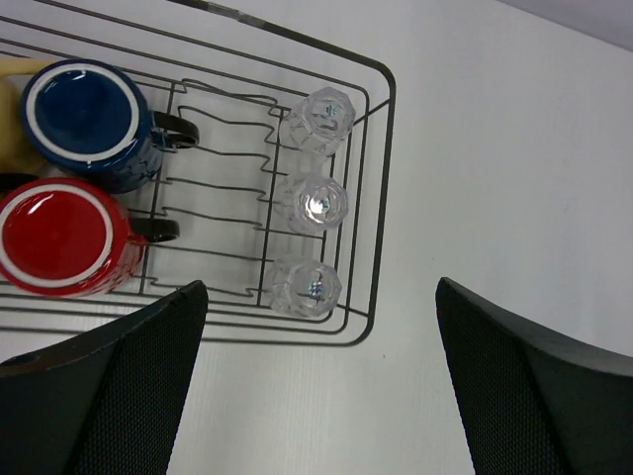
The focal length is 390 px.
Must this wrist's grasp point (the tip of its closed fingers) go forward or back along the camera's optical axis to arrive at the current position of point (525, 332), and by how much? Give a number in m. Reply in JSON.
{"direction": "back", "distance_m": 0.059}

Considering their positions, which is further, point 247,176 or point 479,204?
point 479,204

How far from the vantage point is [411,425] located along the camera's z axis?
1.472ft

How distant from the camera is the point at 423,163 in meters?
0.479

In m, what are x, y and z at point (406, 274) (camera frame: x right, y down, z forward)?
(0.100, 0.042, 0.461)

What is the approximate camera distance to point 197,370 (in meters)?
0.381

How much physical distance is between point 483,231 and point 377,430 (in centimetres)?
27.8

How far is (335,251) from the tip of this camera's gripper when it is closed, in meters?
0.286

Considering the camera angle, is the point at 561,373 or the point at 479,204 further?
the point at 479,204

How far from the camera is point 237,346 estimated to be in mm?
395

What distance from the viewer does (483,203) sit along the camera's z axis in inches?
19.79

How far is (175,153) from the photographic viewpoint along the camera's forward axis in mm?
387

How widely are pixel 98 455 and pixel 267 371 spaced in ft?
1.099

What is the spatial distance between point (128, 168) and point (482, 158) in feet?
1.381

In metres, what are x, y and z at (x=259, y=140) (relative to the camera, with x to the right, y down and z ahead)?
(-0.067, -0.106, 0.416)

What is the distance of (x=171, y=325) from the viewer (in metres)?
0.116

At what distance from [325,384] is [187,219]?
228 millimetres

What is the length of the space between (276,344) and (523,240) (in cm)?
35.6

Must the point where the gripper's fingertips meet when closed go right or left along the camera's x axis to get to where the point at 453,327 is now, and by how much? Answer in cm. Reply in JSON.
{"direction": "right", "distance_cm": 4.5}

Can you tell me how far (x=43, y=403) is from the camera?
6.5 centimetres

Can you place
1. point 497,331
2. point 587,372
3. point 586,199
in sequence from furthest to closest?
point 586,199, point 497,331, point 587,372

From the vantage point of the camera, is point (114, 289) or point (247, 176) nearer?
point (114, 289)

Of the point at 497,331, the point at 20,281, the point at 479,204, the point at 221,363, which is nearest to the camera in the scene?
the point at 497,331

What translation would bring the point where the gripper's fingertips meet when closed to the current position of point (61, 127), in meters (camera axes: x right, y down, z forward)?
(-0.179, -0.096, 0.117)

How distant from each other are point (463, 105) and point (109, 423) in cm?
52.6

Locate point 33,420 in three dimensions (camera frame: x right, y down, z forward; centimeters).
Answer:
(-4.7, 3.0, 6.3)

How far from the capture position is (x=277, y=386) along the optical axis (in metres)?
0.404
